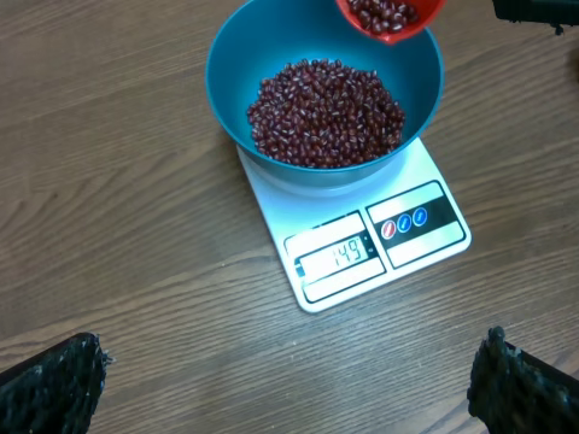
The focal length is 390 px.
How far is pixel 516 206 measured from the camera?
0.341 m

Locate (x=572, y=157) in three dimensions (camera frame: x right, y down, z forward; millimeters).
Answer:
(261, -55, 355)

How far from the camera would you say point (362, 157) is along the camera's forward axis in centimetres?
29.7

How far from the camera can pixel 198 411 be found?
295 millimetres

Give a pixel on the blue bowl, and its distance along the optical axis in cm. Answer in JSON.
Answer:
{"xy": [223, 83], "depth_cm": 29.9}

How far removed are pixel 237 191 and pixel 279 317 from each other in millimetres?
120

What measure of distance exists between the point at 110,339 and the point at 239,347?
10.5cm

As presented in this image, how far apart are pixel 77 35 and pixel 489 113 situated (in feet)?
1.458

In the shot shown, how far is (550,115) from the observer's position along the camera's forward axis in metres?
0.372

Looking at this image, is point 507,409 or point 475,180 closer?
point 507,409

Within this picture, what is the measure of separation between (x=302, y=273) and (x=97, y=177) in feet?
0.707

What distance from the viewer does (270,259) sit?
1.096 feet

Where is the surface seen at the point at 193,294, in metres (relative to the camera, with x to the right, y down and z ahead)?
(-0.080, 0.065, 0.327)

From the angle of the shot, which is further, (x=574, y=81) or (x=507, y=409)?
(x=574, y=81)

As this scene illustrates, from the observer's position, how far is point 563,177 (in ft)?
1.144

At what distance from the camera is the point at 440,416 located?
286 mm

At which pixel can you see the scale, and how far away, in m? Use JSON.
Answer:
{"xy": [442, 236], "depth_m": 0.318}

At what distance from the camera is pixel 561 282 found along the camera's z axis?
316mm

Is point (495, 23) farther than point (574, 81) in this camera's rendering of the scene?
Yes
